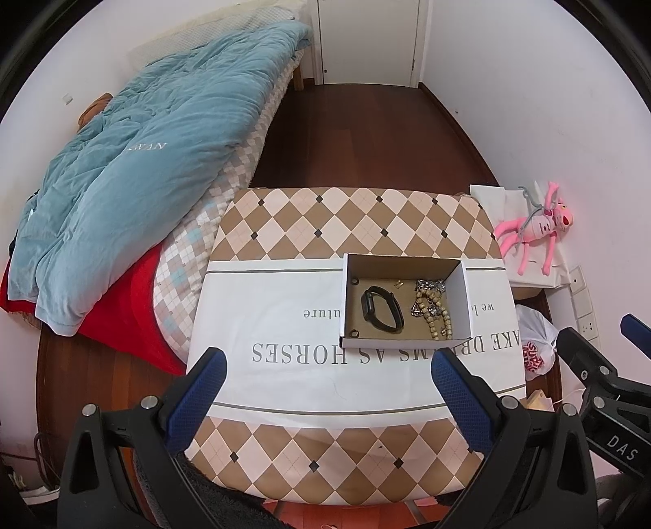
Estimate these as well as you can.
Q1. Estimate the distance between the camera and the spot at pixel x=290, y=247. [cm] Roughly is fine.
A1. Depth: 44 cm.

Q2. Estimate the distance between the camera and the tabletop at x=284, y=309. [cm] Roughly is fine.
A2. Depth: 39 cm.

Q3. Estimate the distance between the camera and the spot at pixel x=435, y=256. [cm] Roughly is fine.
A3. Depth: 42 cm.

